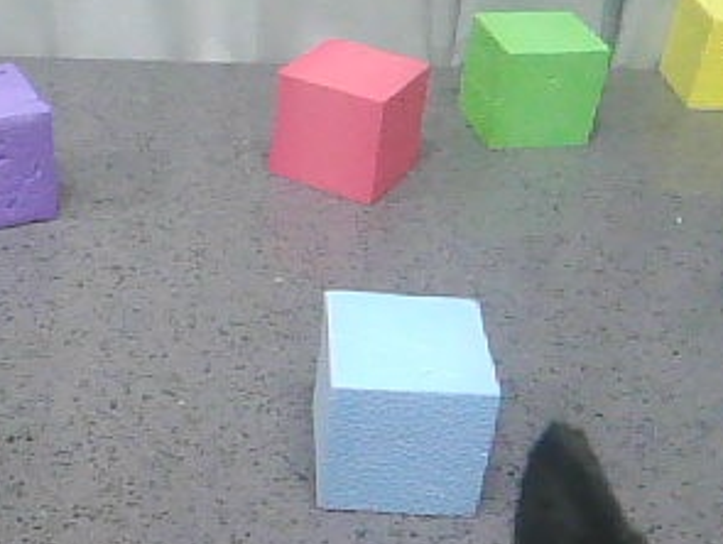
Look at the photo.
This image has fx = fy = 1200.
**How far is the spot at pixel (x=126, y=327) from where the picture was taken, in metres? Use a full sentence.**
Relative to the camera, the spot at pixel (x=126, y=327) sits at a depth of 0.527 m.

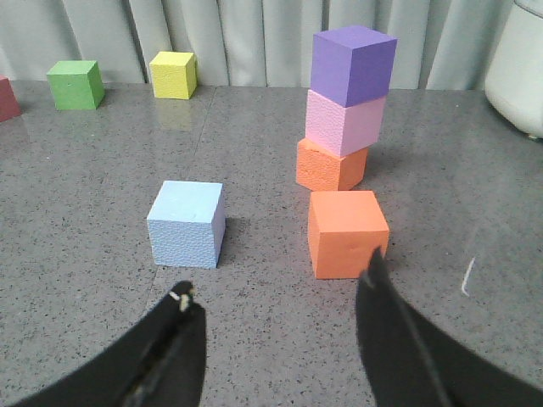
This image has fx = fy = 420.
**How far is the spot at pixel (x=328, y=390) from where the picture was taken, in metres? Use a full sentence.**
Relative to the camera, the spot at pixel (x=328, y=390) sits at a depth of 0.311 m.

